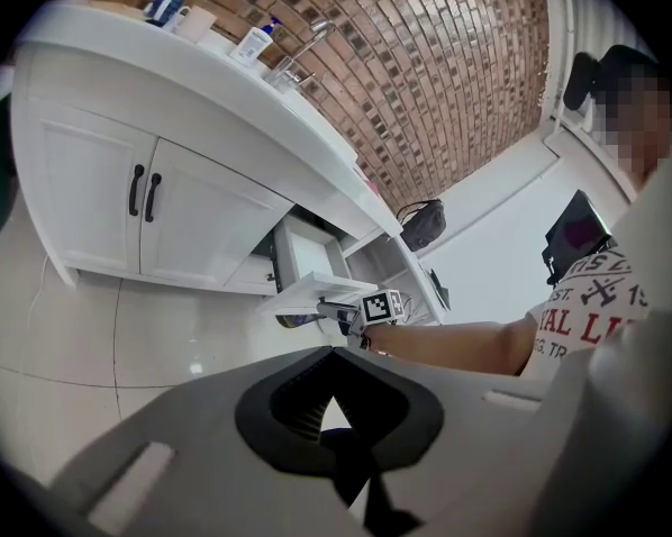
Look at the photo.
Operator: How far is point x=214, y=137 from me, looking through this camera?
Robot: about 0.197 m
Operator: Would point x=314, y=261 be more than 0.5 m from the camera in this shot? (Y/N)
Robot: Y
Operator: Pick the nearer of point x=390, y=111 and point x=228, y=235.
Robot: point x=228, y=235
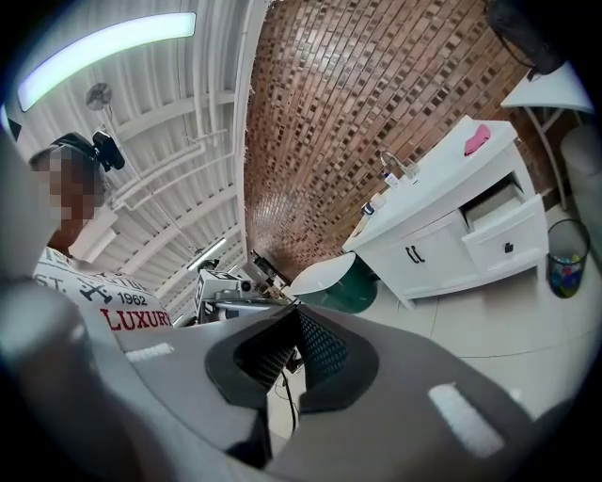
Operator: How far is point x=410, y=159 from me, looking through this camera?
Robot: about 0.798 m
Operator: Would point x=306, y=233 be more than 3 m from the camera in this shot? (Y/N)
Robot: N
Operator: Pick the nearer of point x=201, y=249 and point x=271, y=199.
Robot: point x=271, y=199
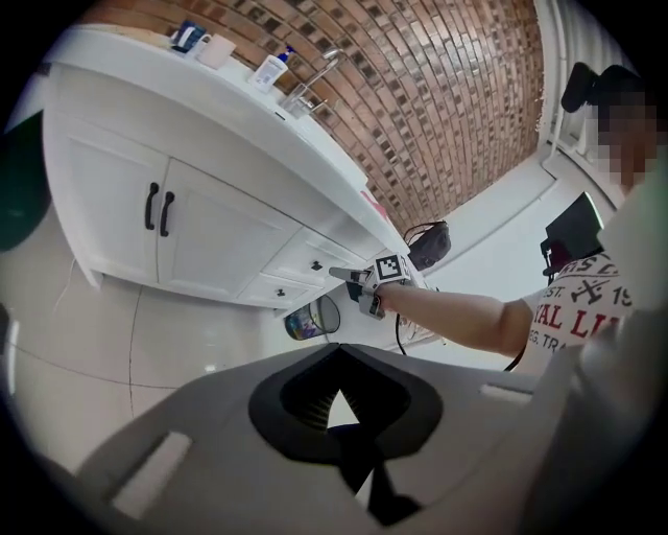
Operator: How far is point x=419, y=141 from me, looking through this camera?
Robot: about 0.709 m
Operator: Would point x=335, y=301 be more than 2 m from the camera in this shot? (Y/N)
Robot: N
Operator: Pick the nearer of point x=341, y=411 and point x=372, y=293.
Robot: point x=372, y=293
